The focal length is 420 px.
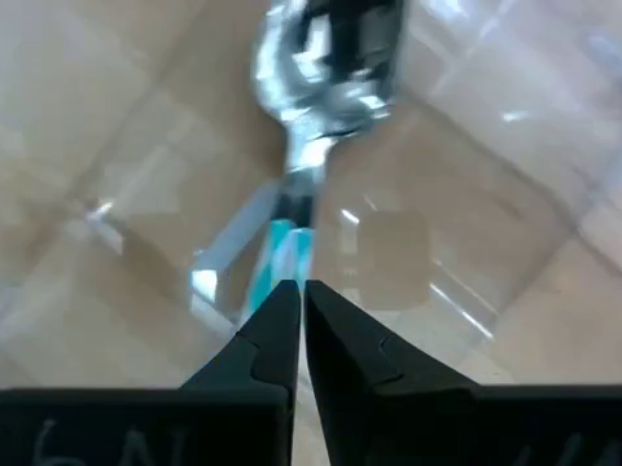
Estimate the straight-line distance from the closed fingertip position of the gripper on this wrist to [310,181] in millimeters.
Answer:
45

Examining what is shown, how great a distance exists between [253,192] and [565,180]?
109 mm

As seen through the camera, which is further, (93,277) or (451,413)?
(93,277)

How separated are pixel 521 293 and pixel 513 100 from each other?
0.068 m

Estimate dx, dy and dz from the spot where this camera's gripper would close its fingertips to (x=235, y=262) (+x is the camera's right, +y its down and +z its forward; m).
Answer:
(-0.026, -0.007, 0.036)

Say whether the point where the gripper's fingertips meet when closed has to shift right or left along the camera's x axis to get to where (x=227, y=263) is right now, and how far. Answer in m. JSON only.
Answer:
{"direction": "left", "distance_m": 0.029}

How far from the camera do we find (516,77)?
0.149m

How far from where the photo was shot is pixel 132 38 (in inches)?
5.25

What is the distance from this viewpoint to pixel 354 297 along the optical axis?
15.2 centimetres

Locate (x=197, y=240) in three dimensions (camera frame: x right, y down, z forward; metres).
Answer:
(-0.040, 0.002, 0.143)

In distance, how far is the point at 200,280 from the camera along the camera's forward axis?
145 mm

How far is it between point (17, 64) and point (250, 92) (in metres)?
0.079

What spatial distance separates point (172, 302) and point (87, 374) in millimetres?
42

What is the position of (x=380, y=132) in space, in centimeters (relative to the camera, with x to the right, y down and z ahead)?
(2.3, -3.4, 14.6)

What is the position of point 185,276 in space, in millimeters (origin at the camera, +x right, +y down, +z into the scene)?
(-44, 15, 144)

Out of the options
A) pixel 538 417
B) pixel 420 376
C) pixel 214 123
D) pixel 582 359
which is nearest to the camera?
pixel 538 417

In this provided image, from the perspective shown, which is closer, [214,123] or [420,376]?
[420,376]

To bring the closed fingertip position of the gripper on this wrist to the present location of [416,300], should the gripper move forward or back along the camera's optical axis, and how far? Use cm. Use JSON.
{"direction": "forward", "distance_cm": 4.5}

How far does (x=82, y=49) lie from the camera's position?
13.2cm

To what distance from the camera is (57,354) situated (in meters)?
0.142

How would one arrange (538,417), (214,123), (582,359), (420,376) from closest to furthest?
1. (538,417)
2. (420,376)
3. (214,123)
4. (582,359)

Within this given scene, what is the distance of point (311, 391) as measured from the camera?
0.503 feet

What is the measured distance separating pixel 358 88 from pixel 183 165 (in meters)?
0.062

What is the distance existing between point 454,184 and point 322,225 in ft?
0.157

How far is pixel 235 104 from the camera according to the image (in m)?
0.139

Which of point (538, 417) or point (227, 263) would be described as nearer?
point (538, 417)

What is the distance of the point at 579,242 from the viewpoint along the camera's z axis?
15.9cm
